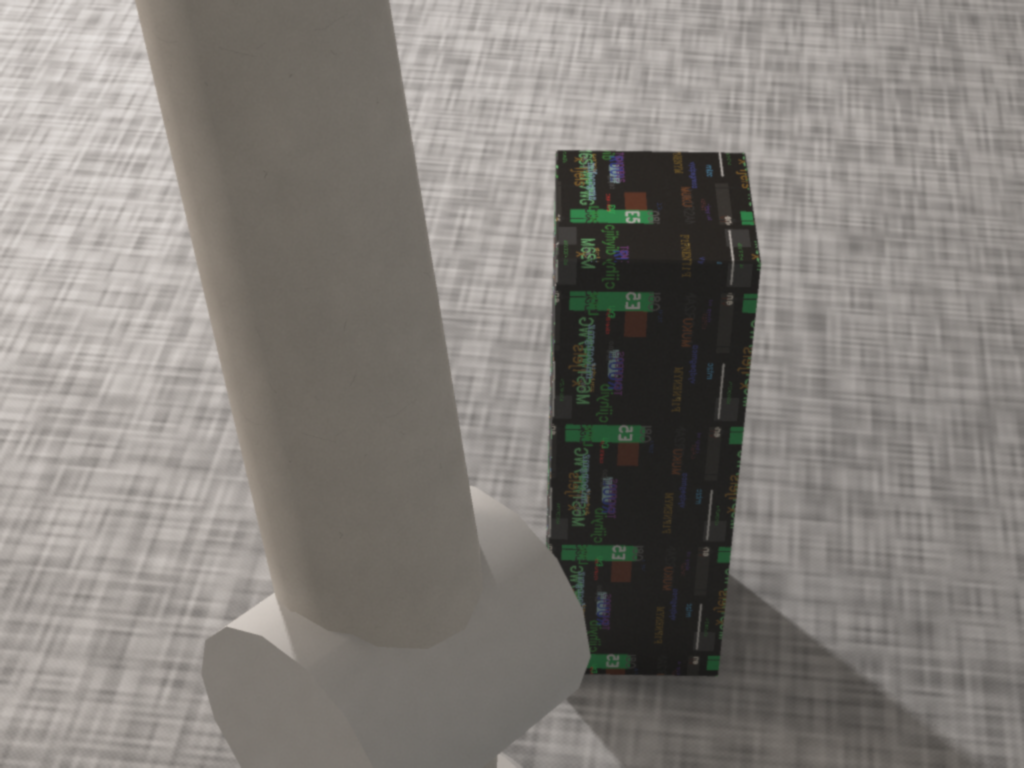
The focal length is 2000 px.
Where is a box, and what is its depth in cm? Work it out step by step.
Pixel: (649, 397)
Edge pixels: (549, 410), (744, 415)
Size in the image = √((744 - 549)² + (415 - 410)²) = 195 px
True size ≈ 7.3 cm
Depth = focal length × true size / size in the image = 2000 × 7.3 / 195 = 74.9 cm
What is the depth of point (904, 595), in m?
0.87
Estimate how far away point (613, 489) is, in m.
0.77
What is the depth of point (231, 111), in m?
0.53
